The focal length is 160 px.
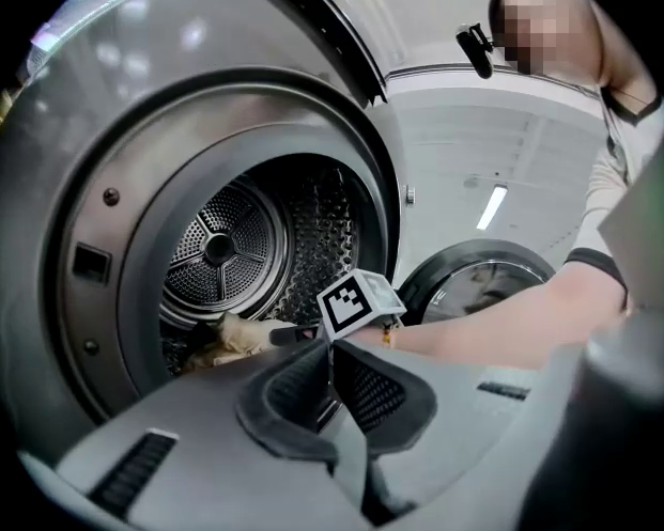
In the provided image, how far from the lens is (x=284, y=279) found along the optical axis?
0.671 m

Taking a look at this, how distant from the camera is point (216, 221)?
0.449 metres

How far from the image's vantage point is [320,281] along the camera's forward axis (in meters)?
0.603

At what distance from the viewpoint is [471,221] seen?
267.5 cm

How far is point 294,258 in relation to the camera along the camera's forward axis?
66.6 cm

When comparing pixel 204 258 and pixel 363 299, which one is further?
pixel 204 258

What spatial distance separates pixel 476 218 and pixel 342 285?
3774 millimetres

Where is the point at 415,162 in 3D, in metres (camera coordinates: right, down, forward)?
(1.246, -1.529, 2.012)

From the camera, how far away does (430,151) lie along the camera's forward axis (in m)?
1.710

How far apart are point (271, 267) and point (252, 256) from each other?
8.9 cm

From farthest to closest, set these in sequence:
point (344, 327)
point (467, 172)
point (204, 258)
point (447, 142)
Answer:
point (467, 172), point (447, 142), point (204, 258), point (344, 327)

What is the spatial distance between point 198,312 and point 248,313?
18.5 cm

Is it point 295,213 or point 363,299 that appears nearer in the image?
point 363,299

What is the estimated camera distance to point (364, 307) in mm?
177

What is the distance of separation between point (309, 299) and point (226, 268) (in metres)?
0.322

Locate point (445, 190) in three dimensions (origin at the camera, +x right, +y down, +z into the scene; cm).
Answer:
(192.8, -126.7, 227.2)

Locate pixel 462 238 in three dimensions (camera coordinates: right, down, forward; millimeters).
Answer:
(3225, -649, 3344)

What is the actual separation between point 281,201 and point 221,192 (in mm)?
208

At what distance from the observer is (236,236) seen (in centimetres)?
51.0

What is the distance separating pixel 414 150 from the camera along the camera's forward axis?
5.926ft

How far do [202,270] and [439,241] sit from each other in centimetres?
493.4

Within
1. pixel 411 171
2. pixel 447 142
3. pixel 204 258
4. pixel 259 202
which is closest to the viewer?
pixel 204 258

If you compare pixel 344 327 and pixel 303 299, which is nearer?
pixel 344 327
